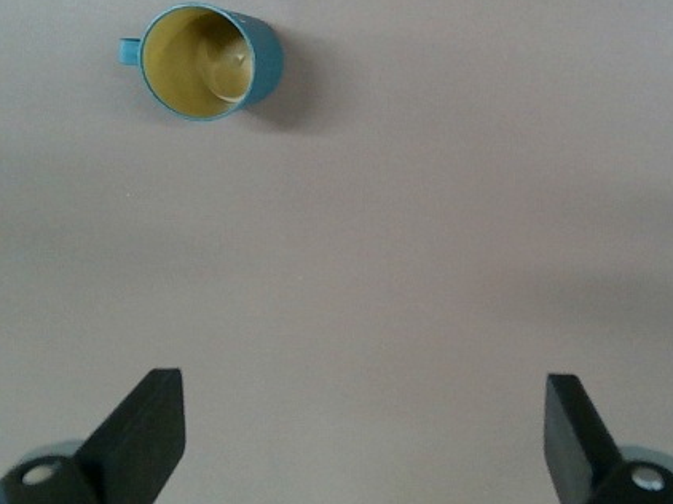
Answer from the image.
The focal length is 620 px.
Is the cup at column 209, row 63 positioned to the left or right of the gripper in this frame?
left
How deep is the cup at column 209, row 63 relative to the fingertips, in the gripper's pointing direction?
I'd say 37.1 centimetres.
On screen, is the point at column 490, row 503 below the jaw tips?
Yes.
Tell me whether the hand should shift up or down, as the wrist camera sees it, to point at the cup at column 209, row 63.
Move the hand up.
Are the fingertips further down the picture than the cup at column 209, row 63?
Yes.
